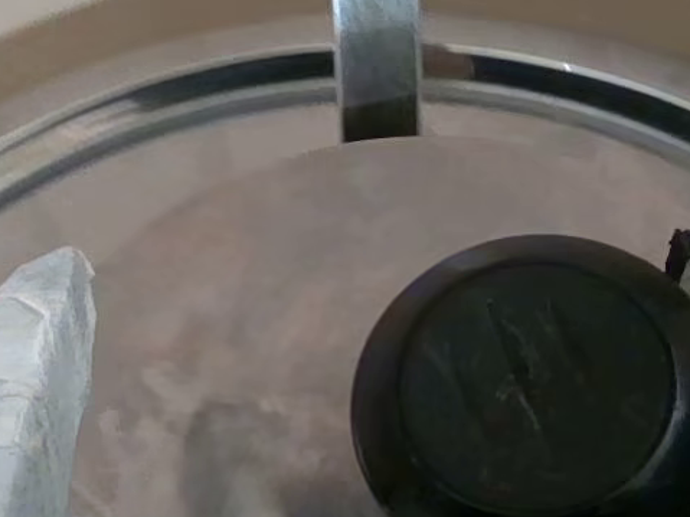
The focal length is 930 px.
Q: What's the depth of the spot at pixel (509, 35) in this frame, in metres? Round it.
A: about 0.20 metres
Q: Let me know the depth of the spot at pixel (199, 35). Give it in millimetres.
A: about 208 millimetres
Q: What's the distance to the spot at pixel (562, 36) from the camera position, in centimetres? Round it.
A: about 20 centimetres
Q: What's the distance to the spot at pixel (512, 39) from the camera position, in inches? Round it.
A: about 8 inches
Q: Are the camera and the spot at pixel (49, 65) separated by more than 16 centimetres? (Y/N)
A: Y
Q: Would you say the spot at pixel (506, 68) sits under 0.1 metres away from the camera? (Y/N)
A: N
